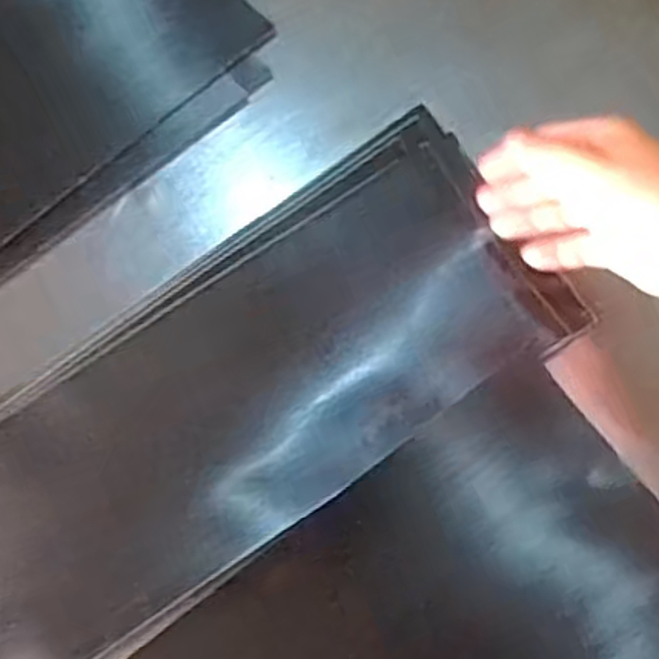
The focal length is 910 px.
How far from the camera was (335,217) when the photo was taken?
540 mm

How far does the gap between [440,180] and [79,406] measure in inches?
9.58

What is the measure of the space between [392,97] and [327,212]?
0.097 m

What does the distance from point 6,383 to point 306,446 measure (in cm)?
16.9

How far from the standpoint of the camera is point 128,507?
1.704 feet

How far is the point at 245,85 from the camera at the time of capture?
604 mm

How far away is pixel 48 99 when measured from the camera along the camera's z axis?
2.144 ft

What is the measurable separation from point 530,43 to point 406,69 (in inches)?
3.23

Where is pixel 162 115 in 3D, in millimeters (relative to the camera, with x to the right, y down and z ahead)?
(-101, -130, 602)

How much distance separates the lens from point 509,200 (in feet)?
1.673

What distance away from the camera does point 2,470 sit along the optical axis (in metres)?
0.508

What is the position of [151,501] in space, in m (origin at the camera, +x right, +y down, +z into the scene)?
(-0.099, 0.099, 0.523)

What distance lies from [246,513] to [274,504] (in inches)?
0.66

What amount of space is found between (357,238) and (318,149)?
77 mm

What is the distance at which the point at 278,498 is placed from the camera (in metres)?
0.525

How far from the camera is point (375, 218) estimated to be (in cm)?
54.1

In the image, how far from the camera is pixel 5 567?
19.96 inches

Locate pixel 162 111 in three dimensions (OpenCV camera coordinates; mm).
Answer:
(-101, -133, 603)
